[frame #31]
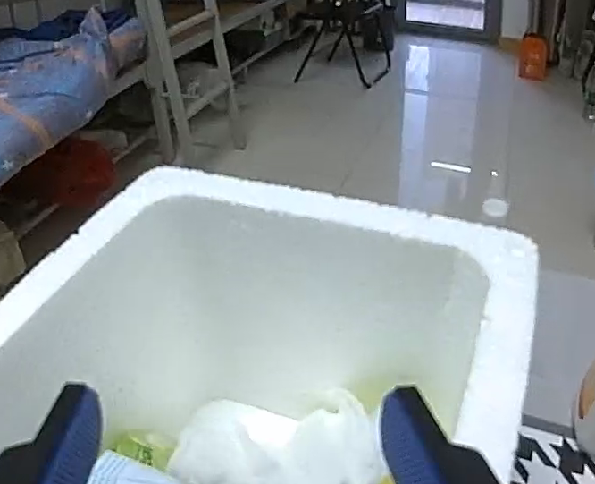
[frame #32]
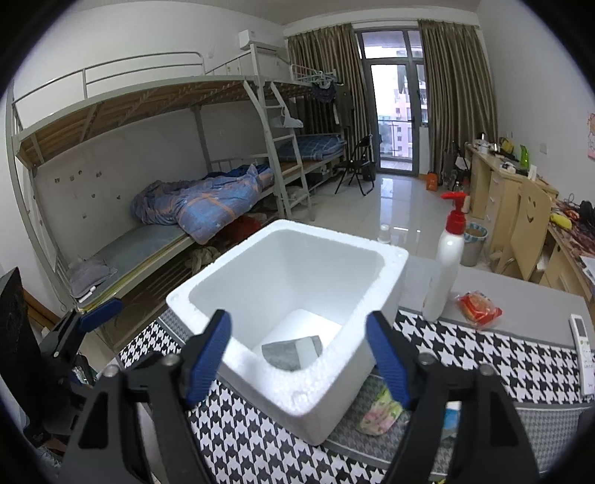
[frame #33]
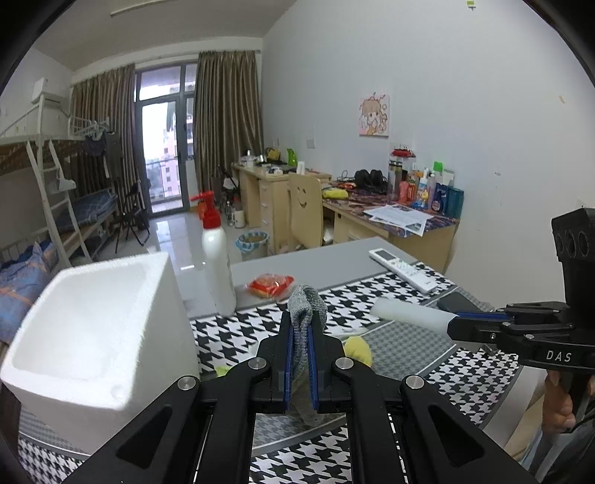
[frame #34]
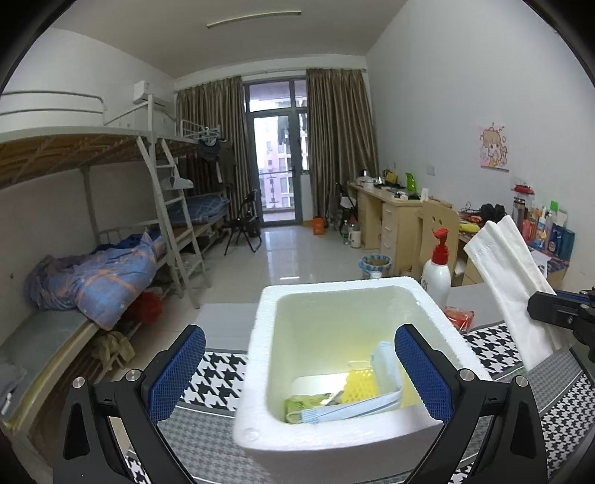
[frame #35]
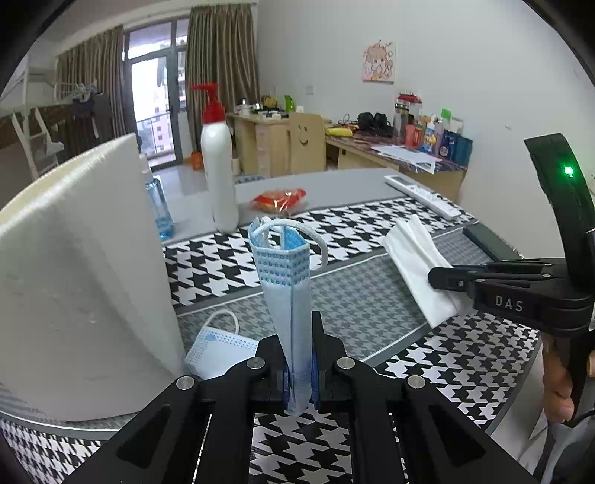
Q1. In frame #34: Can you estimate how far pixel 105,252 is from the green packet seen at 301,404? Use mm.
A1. 1703mm

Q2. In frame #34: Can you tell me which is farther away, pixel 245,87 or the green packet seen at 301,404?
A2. pixel 245,87

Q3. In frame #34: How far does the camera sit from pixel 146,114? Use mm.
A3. 2286mm

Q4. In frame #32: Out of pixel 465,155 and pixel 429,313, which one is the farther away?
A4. pixel 465,155

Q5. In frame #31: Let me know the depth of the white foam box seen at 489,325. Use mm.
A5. 162mm

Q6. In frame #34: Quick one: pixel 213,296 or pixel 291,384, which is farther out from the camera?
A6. pixel 213,296

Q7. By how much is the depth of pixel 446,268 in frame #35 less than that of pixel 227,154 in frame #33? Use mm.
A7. 3119mm

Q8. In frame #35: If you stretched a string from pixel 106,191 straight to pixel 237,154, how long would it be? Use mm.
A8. 2858mm

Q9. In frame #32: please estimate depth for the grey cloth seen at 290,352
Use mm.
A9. 264mm

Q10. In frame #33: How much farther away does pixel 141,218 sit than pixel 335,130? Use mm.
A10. 925mm

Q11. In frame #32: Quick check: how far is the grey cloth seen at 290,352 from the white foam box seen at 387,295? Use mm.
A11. 155mm

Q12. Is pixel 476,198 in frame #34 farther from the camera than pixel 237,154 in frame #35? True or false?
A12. false

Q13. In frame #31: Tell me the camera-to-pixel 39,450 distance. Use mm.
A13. 85mm

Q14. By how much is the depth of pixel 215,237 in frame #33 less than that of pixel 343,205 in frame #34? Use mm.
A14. 2733mm

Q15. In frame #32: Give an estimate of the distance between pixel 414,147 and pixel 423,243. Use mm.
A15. 2213mm

